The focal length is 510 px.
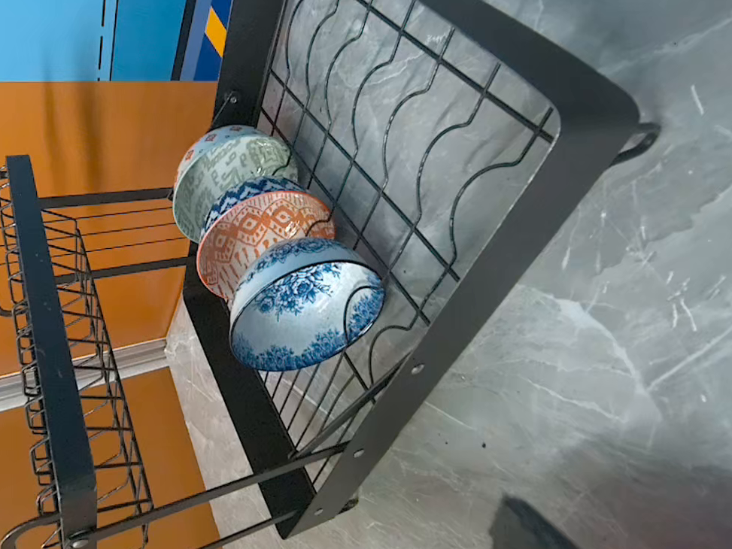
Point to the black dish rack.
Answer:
[511,58]

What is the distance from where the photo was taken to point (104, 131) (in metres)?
0.493

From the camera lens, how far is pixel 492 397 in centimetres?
34.9

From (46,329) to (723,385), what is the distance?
323 millimetres

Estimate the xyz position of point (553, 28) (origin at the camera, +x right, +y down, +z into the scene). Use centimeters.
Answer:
(8.9, -11.7, 27.7)

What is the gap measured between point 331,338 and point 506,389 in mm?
137

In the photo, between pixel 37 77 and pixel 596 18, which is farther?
pixel 37 77

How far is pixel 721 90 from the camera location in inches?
9.31

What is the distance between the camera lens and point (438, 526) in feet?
1.337

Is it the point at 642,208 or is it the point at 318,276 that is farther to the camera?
the point at 318,276

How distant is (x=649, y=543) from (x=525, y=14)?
25.3 cm

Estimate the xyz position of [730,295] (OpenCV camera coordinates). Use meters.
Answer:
(0.141, 0.006, 0.249)

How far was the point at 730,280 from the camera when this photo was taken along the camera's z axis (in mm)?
248

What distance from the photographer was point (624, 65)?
25.9cm

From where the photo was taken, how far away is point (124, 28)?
1.364ft

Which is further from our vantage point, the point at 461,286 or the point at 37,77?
the point at 37,77

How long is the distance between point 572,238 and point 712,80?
8.4 cm

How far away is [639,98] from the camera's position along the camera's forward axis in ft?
0.843
